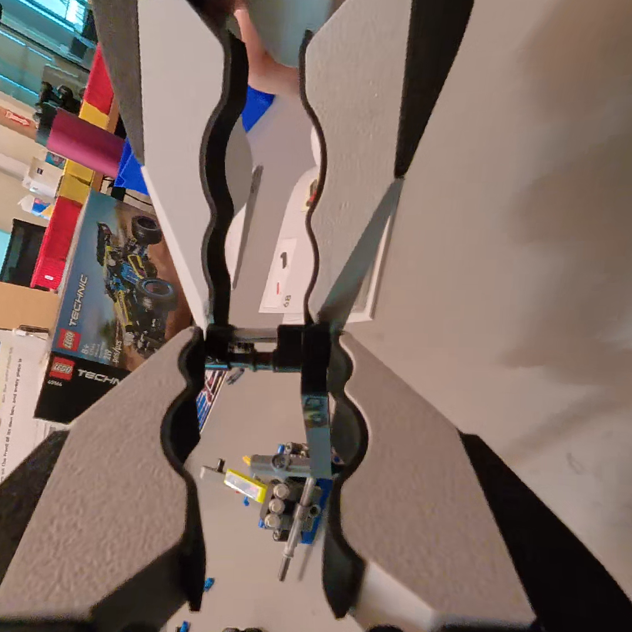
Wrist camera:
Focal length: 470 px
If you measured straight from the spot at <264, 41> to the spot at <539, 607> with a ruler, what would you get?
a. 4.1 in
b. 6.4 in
b.
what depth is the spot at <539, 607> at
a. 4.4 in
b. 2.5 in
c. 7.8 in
b.
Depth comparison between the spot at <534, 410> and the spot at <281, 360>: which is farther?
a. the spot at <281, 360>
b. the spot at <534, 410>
b.
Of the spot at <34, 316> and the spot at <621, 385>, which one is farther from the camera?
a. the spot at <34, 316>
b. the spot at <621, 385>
a.
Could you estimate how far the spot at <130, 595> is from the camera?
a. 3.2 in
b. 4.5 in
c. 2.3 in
c.
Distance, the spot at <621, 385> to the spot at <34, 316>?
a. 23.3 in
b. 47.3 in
a.
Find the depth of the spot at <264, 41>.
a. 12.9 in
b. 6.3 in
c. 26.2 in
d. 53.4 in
b.
